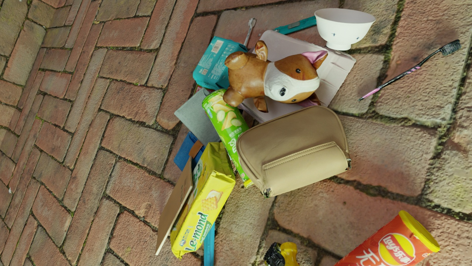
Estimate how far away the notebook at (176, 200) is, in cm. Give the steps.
Endpoints: (191, 157), (155, 255)
Physical span ≈ 25.5 cm
Apparent span = √((191 - 155)² + (255 - 157)²) = 104 px
Focal length ≈ 340 px
Depth = focal length × physical span / apparent span = 340 × 25.5 / 104 = 83.4 cm
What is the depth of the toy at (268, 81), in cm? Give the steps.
Endpoints: (224, 61), (324, 60)
Physical span ≈ 19.8 cm
Apparent span = √((324 - 224)² + (61 - 60)²) = 100 px
Depth = focal length × physical span / apparent span = 340 × 19.8 / 100 = 67.3 cm
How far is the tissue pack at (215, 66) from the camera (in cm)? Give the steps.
Endpoints: (231, 40), (205, 88)
Physical span ≈ 13.5 cm
Apparent span = √((231 - 205)² + (88 - 40)²) = 55 px
Depth = focal length × physical span / apparent span = 340 × 13.5 / 55 = 83.5 cm
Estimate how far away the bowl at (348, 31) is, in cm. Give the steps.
Endpoints: (316, 20), (375, 20)
Physical span ≈ 12.0 cm
Apparent span = 375 - 316 = 59 px
Depth = focal length × physical span / apparent span = 340 × 12.0 / 59 = 69.2 cm
